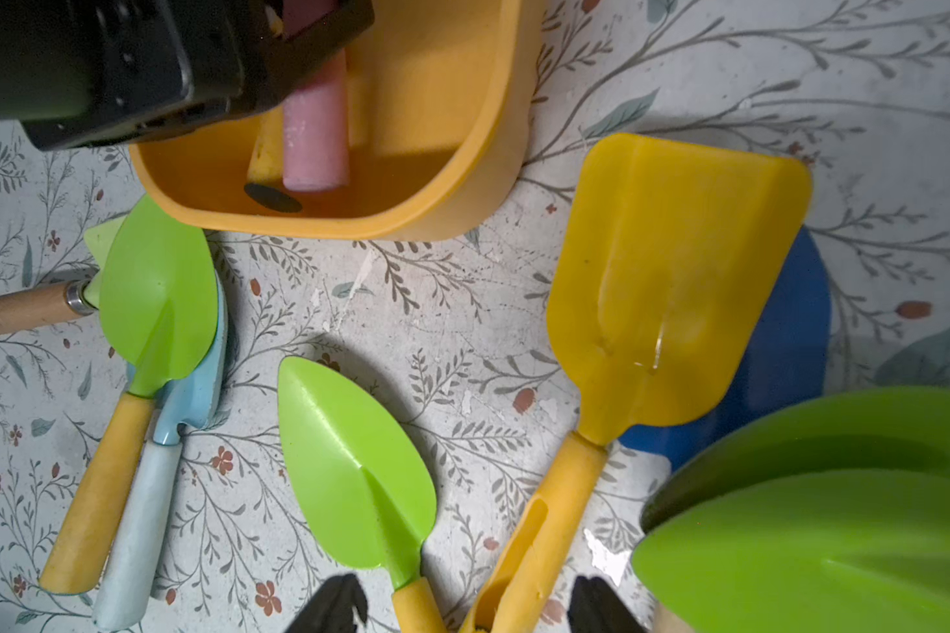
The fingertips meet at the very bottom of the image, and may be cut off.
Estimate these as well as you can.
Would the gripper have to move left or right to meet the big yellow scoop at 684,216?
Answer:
right
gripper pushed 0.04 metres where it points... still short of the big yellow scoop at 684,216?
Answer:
Yes.
